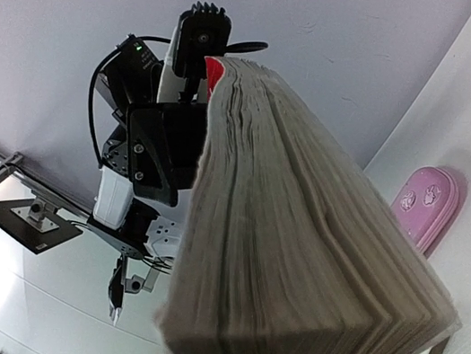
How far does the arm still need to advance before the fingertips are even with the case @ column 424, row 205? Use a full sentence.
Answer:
To be level with the case @ column 424, row 205, the gripper must still advance 25.4 centimetres.
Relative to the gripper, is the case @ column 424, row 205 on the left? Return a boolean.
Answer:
False
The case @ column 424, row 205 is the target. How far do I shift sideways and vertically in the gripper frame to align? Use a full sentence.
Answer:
To line the gripper up with the case @ column 424, row 205 in its own frame, it should move 19.3 centimetres to the right and 11.4 centimetres down.
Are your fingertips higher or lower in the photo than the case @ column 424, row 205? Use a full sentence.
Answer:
The fingertips are lower in the photo.
